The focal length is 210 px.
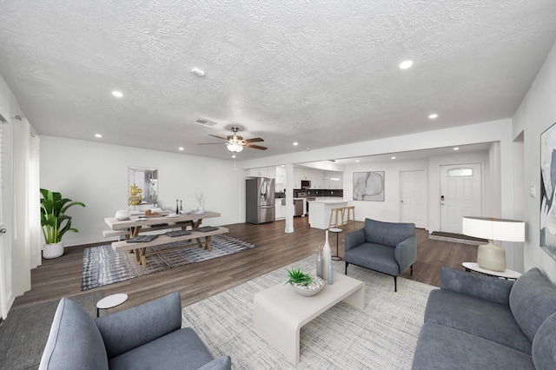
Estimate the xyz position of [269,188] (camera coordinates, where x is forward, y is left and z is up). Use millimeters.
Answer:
(8266, 329, -121)

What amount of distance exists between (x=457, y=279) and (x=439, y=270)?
6.41 ft

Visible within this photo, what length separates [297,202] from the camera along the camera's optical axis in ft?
31.2

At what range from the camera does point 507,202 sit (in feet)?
10.0

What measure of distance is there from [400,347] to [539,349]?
3.37ft

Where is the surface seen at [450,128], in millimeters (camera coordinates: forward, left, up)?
(3625, -3017, 980)

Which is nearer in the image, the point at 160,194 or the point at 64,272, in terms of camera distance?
the point at 64,272

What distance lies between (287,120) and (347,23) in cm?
199

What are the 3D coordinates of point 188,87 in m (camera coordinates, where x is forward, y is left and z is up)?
(2.28, 0.98, 1.07)

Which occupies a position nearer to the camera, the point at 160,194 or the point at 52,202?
the point at 52,202

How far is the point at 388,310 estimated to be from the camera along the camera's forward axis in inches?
91.1

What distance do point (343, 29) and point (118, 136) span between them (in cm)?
496

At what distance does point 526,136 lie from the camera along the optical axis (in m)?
2.34

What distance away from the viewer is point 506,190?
3.09 metres

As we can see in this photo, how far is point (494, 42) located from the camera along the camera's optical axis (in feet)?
5.08

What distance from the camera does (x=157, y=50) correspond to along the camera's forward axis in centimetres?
167

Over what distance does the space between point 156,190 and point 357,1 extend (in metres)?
6.31

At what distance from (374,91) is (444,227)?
587 cm

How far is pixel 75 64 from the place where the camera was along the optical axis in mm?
1866

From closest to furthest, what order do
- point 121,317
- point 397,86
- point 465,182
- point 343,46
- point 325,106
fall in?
point 121,317 → point 343,46 → point 397,86 → point 325,106 → point 465,182

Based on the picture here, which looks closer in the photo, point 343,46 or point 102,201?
point 343,46

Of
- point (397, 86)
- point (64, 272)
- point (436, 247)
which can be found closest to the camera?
point (397, 86)

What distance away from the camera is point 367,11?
129 centimetres
